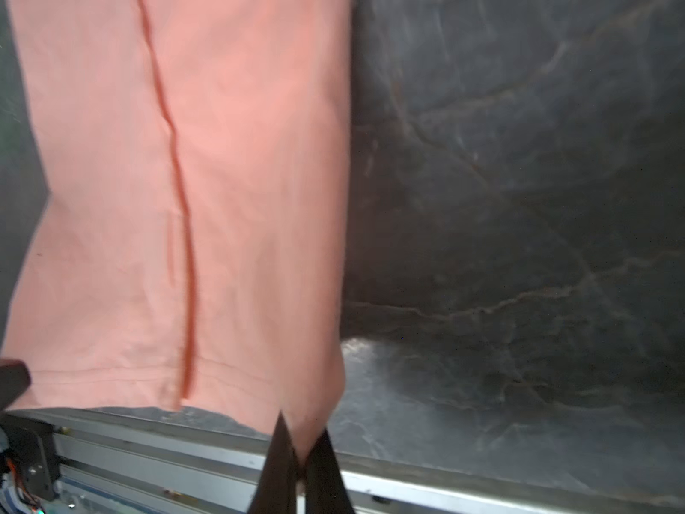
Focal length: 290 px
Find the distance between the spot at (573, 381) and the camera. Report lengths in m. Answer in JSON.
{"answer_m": 0.113}

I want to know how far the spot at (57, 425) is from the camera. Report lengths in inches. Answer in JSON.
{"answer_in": 9.4}

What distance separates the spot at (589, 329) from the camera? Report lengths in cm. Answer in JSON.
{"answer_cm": 11.0}

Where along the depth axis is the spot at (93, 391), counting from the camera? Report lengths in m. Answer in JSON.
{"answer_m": 0.165}

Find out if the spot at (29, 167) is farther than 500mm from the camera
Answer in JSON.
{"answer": false}

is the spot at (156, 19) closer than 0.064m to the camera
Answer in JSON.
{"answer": false}

